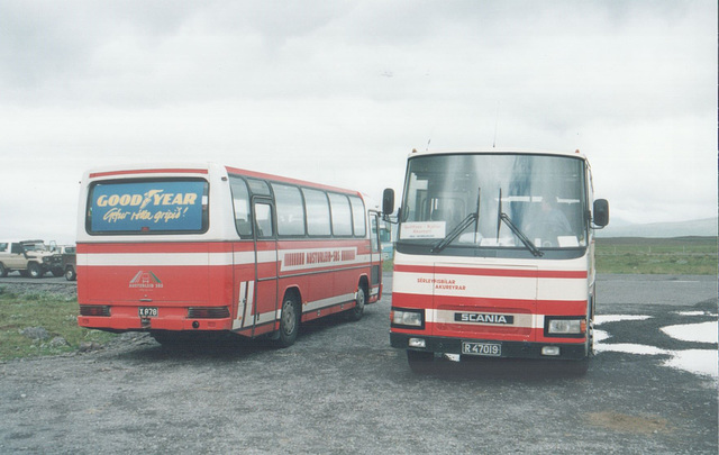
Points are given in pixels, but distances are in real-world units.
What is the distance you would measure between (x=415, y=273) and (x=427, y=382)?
55.6 inches

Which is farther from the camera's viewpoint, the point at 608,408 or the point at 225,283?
the point at 225,283

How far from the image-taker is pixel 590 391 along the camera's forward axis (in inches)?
320

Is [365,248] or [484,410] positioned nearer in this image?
[484,410]

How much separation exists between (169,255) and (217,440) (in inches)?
161

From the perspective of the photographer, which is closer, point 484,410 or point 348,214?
point 484,410

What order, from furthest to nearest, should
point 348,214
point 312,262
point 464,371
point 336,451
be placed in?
1. point 348,214
2. point 312,262
3. point 464,371
4. point 336,451

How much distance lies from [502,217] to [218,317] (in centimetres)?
408

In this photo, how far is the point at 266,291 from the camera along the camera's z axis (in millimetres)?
10602

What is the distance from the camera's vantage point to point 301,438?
6.06 metres

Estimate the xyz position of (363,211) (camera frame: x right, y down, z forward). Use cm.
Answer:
(9, -36, 1573)

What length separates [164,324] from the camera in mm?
9500

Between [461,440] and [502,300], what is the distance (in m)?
2.35

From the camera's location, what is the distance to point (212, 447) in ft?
19.0

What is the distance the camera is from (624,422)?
6.71m

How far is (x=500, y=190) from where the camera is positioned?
822 cm

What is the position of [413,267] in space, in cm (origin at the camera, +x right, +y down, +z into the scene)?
(65, 49, 825)

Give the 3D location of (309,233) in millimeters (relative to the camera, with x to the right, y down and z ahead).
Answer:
(-911, 102, 12508)

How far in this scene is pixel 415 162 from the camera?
8.68m

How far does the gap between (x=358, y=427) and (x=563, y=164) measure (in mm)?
4062

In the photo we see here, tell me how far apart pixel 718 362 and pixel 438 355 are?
404 cm

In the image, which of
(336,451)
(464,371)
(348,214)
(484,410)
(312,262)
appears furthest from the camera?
(348,214)

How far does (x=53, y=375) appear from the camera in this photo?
29.4 feet
